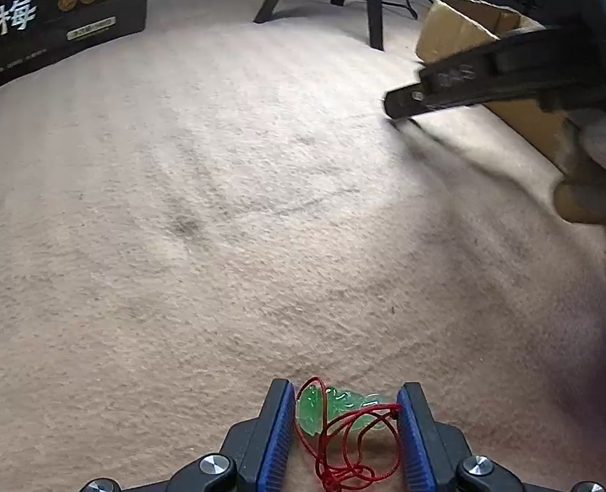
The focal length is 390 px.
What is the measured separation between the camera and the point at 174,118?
0.695 ft

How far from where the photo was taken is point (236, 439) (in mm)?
86

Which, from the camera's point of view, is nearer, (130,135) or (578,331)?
(578,331)

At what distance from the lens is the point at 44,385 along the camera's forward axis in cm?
11.2

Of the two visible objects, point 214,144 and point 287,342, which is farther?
point 214,144

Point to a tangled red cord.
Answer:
(350, 472)

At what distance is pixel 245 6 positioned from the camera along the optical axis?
1.173 feet

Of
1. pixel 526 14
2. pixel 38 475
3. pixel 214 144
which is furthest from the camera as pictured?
pixel 526 14

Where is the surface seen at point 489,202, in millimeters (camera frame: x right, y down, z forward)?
(103, -26, 198)

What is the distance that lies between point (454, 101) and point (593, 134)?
0.199ft

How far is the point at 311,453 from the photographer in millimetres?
110

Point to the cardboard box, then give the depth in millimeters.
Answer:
(473, 24), 237 millimeters

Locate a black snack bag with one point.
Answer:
[27, 5]

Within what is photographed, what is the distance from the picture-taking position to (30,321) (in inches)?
4.96

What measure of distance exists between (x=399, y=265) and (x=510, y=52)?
99 mm

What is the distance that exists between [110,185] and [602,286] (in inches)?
10.72

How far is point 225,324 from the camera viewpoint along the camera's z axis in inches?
5.38

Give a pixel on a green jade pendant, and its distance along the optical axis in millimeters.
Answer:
(335,410), 118 millimeters

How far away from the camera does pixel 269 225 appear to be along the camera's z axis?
16.9 cm

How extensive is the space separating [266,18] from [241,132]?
20.9cm

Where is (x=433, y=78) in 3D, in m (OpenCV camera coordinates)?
(0.051, -0.071, 0.143)
